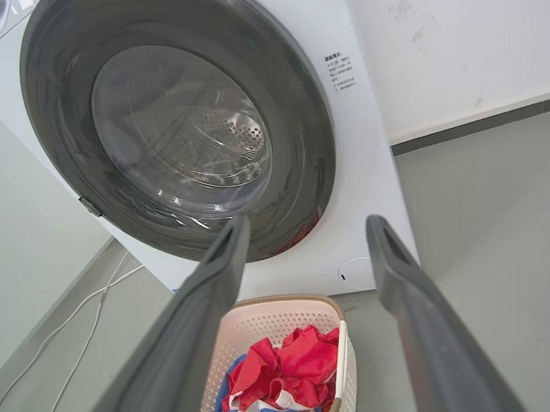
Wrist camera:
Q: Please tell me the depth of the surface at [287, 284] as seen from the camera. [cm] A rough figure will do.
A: It's about 68 cm away.
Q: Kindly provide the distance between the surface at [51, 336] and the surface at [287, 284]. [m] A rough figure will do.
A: Somewhere around 1.06 m.
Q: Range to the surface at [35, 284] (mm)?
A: Looks like 1160 mm.
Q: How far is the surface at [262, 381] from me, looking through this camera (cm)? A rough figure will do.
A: It's about 51 cm away.
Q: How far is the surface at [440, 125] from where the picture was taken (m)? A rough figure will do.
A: I'd say 0.95 m.
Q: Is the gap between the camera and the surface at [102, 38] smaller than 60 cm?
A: yes
